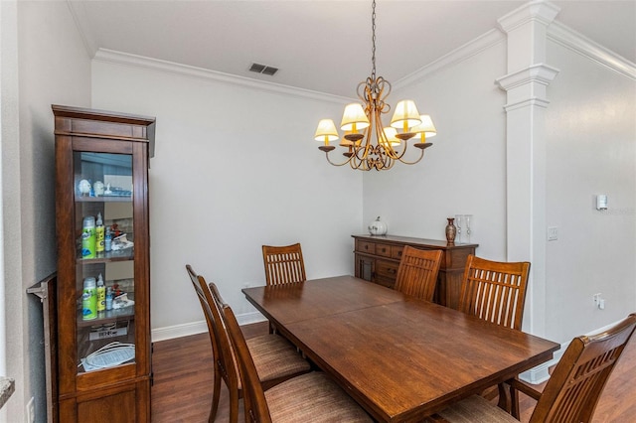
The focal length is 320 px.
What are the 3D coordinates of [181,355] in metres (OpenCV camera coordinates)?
(-1.26, 1.34, 2.93)

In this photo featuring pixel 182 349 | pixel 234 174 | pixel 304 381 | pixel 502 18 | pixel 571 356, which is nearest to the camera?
pixel 571 356

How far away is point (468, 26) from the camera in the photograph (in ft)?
8.75

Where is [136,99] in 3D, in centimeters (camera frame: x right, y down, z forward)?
(-182, -112, 318)

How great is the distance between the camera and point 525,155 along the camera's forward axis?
8.17 feet

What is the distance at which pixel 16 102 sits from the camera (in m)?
1.40

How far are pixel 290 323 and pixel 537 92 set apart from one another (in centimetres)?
251

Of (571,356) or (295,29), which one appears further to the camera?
(295,29)

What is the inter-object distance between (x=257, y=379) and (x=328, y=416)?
0.45 m

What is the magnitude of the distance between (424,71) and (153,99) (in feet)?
9.46

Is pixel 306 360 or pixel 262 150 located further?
pixel 262 150

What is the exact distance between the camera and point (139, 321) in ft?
5.96

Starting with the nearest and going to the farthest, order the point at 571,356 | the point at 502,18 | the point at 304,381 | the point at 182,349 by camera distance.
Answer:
the point at 571,356
the point at 304,381
the point at 502,18
the point at 182,349

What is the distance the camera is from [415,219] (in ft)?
12.0

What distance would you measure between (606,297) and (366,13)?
3580 mm

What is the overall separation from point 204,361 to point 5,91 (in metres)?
2.39

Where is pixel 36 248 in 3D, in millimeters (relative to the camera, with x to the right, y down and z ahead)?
(-1455, 192, 1637)

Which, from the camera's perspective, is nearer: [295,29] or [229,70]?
[295,29]

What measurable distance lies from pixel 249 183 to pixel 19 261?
244 centimetres

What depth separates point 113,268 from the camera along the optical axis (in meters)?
1.86

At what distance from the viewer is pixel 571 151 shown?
9.23ft

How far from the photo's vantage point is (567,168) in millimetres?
2787

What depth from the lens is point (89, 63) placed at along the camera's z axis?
2.94 m
